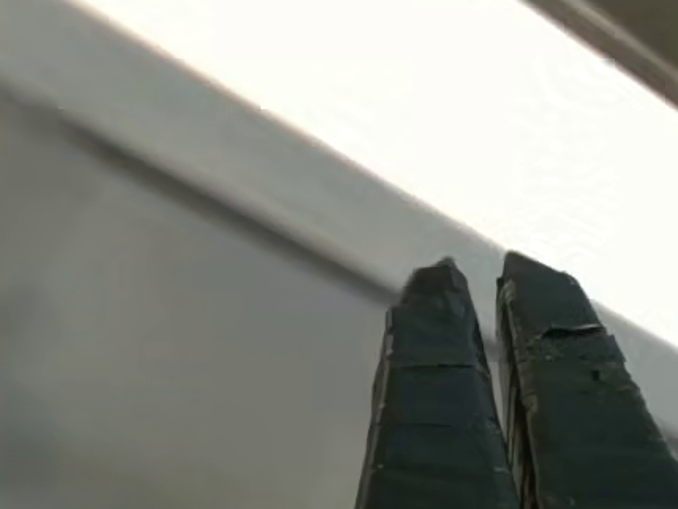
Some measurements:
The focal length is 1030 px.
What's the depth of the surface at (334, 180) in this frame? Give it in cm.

30.2cm

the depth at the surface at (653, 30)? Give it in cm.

86.5cm

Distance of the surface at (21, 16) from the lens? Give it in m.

0.277m

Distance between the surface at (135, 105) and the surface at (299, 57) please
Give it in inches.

2.0in

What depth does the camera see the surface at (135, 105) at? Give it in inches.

11.4in

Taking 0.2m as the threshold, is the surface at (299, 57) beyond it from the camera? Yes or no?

Yes

